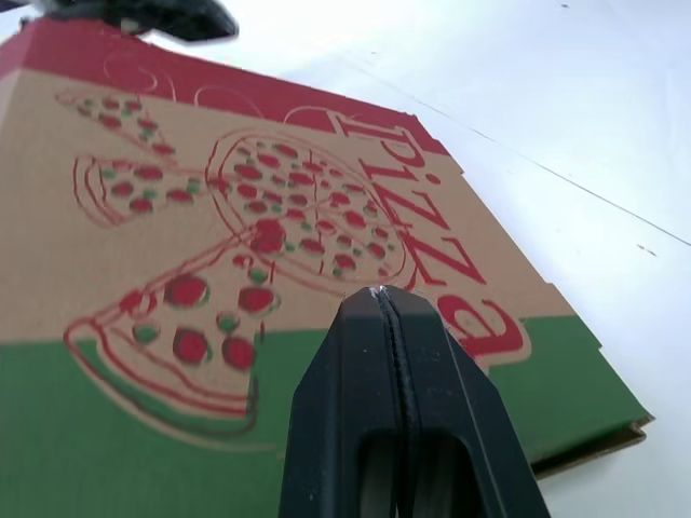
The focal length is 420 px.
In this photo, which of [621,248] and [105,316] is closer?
[105,316]

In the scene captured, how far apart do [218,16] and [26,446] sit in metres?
0.24

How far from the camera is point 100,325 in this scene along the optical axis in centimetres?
10.3

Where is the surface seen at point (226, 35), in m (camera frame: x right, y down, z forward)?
(-0.071, -0.132, 0.249)

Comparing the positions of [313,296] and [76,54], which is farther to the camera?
[76,54]

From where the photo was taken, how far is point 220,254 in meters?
0.13

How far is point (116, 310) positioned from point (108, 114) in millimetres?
94

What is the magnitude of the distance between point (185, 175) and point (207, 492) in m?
0.11

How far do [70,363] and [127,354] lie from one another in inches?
0.46

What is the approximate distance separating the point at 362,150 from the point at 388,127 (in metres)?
0.04

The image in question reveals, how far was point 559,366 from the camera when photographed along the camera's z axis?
154 millimetres

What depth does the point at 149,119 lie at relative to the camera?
0.557 feet

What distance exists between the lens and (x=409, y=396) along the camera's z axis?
6.1 centimetres

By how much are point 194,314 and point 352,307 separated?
0.179 feet

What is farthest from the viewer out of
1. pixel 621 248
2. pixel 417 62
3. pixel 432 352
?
pixel 417 62

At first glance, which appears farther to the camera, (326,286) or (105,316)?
(326,286)

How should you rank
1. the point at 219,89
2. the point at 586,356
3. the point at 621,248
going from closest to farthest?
1. the point at 586,356
2. the point at 219,89
3. the point at 621,248

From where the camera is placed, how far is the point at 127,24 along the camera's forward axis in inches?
9.02

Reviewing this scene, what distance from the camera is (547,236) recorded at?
26.5cm

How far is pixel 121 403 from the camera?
3.62 inches

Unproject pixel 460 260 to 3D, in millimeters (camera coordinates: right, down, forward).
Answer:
(49, 1, 181)

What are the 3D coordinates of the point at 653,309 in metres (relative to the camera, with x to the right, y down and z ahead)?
(0.167, 0.027, 0.228)

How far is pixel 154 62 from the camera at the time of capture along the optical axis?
201 millimetres
